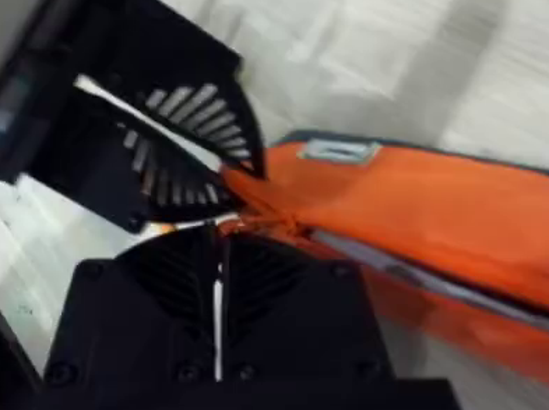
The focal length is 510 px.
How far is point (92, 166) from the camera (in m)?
0.204
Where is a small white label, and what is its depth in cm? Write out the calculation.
Position in the image: (338, 151)
Opposite edges: (302, 150), (375, 154)
Size in pixels = sqrt((375 - 302)^2 + (154 - 150)^2) = 73 px
True size: about 3.7 cm
Distance = focal length * true size / size in pixels = 510 * 3.7 / 73 = 25.8 cm
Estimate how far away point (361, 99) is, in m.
0.308
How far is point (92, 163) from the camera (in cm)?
20.4
